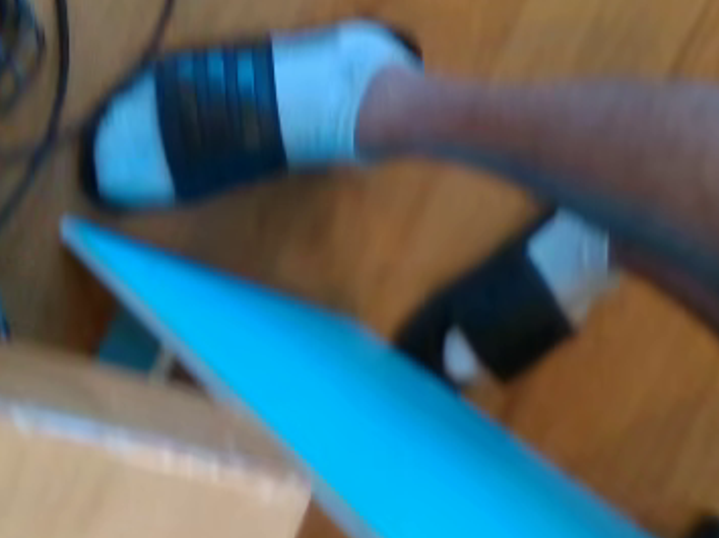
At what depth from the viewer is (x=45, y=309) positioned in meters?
0.48

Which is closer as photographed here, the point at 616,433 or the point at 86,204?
the point at 86,204

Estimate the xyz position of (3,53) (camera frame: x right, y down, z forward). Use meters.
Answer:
(-0.128, -0.077, 0.447)

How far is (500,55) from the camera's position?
536 mm

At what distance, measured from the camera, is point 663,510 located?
2.338ft

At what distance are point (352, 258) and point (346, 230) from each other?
1.4 cm

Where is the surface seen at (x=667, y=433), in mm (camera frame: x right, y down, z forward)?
(172, 92, 696)

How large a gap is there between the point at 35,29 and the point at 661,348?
0.38m

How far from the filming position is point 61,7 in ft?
1.48

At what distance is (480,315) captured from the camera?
585mm

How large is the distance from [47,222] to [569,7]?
24.0 centimetres

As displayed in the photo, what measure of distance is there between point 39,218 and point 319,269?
13.4cm

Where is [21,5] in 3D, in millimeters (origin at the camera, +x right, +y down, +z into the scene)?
(-120, -93, 443)

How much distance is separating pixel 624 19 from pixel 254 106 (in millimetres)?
192

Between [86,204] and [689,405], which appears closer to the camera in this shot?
[86,204]

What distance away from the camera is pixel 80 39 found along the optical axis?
457 millimetres

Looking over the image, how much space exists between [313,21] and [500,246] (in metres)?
0.16

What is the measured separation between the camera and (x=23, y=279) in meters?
0.48

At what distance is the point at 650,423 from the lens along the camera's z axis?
2.260ft

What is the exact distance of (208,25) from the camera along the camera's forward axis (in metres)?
0.47
